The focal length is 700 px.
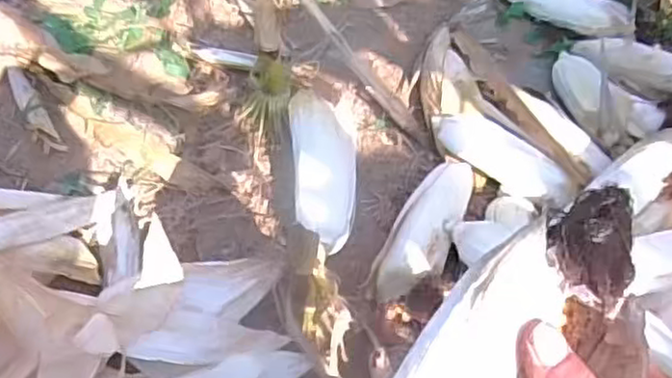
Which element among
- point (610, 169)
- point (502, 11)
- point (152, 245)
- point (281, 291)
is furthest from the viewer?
point (502, 11)

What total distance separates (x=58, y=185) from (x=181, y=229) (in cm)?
18.0

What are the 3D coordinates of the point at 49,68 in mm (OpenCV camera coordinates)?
(-384, -161, 926)

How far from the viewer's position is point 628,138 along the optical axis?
87.3 centimetres

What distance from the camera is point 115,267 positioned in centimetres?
79.3

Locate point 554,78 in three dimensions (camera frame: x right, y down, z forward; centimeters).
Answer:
(31.2, -15.8, 100.4)

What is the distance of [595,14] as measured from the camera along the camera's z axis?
3.360 ft

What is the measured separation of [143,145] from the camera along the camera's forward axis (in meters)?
0.880

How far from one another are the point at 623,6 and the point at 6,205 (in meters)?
0.870

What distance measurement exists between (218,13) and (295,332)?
550 mm

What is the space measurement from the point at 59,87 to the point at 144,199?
0.726 ft

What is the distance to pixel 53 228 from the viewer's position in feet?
2.436

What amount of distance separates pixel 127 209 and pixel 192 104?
169 mm

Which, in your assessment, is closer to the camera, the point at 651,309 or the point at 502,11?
the point at 651,309

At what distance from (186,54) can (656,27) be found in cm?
71.6

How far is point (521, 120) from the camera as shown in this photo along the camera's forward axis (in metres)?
0.935

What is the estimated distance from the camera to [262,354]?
0.743 meters

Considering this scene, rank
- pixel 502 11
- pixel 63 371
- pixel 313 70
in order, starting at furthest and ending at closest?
pixel 502 11 → pixel 313 70 → pixel 63 371

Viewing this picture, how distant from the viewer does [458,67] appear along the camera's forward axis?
990 millimetres

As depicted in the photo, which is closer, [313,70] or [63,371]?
[63,371]

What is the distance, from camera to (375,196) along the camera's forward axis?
3.097 ft

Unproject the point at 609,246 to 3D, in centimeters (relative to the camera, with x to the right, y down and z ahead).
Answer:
(12.0, 2.5, 31.0)
